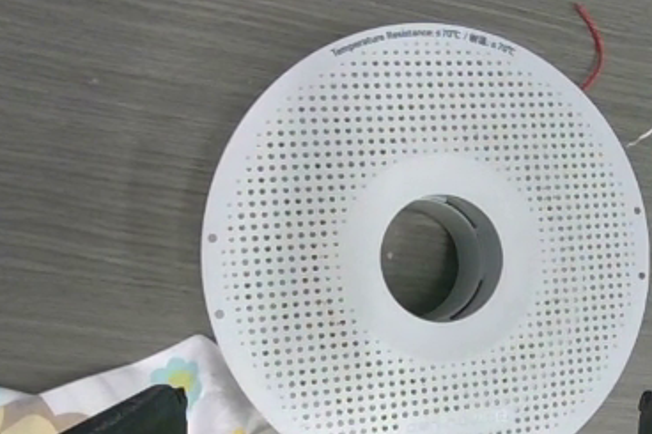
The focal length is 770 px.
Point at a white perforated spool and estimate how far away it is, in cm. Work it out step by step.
Position in the image: (420, 112)
Endpoints: (202, 256), (647, 256)
Size in pixels = 647 - 202 = 445 px
Real size ≈ 19.5 cm
Depth = focal length * real size / size in pixels = 770 * 19.5 / 445 = 33.7 cm
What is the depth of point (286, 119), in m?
0.306
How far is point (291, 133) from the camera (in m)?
0.306
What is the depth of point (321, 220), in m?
0.310
